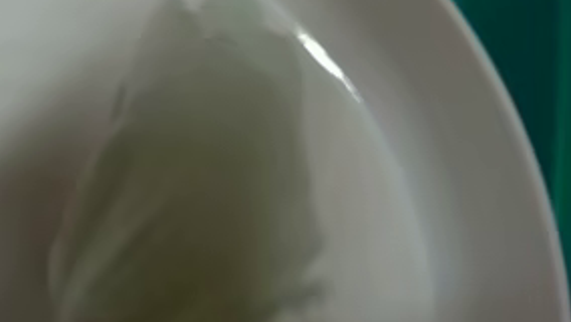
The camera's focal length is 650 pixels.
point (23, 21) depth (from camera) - 103 millimetres
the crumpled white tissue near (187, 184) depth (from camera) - 102 millimetres
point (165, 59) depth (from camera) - 106 millimetres
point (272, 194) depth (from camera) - 106 millimetres
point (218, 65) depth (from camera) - 106 millimetres
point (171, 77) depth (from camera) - 104 millimetres
